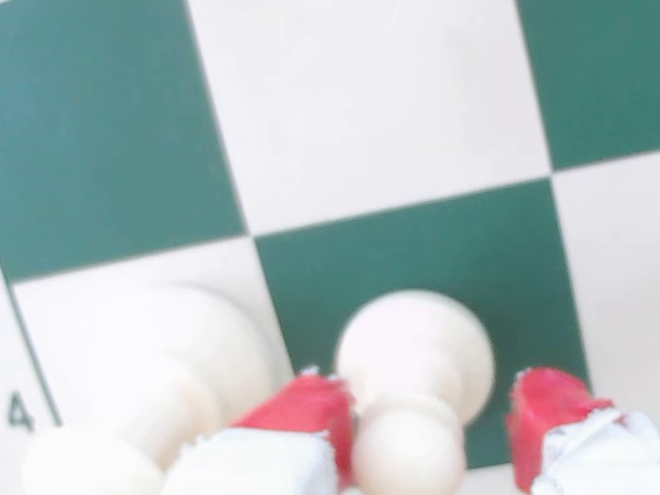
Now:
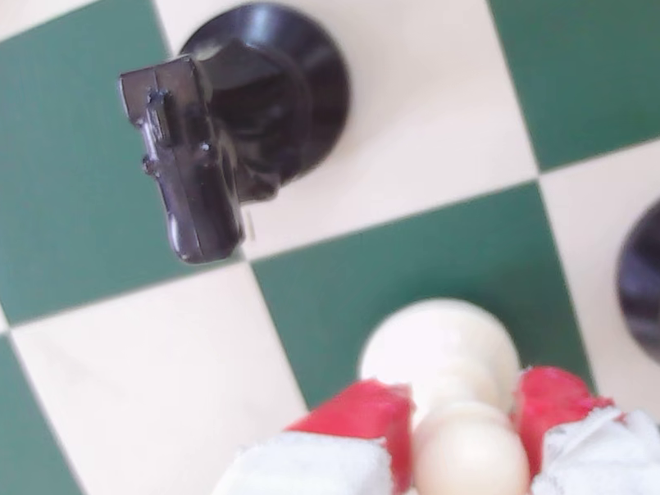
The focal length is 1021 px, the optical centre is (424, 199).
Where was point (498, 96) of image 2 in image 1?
out of view
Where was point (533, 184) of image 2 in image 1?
out of view
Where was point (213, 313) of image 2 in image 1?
out of view
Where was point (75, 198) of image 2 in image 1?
out of view
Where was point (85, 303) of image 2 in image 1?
out of view
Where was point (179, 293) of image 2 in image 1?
out of view
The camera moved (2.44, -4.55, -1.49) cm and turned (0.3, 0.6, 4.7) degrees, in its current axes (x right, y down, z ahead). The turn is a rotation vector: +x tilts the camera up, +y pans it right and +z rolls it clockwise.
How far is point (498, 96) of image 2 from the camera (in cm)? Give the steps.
In image 1: out of view, so can't triangulate
Depth by eye ≈ 11.8 cm
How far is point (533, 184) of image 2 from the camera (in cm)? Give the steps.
In image 1: out of view, so can't triangulate
Depth by eye ≈ 12.1 cm
